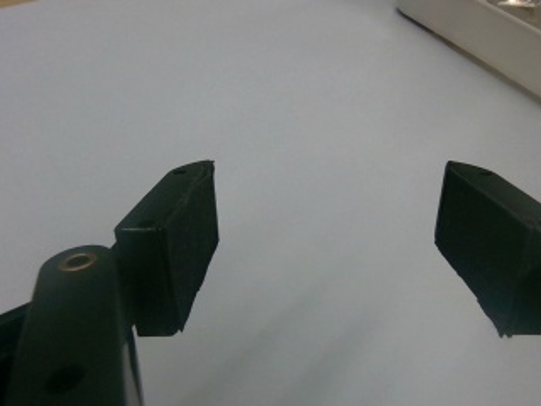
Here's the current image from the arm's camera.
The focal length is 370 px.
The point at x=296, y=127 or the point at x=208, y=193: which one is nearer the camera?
the point at x=208, y=193
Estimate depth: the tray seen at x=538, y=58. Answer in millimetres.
approximately 285 mm
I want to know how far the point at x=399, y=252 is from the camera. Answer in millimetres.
approximately 207 mm
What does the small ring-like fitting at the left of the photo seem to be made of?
It seems to be made of metal.
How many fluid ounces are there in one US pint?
There are 16 US fluid ounces in one US pint.
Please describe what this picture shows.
The picture shows two dark gripper fingers held open above a plain, pale surface, with part of a light-coloured, raised-edged object visible in the upper right corner.
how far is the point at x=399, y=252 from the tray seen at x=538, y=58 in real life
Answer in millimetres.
approximately 225 mm
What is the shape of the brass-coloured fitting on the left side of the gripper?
Round, like a ring.
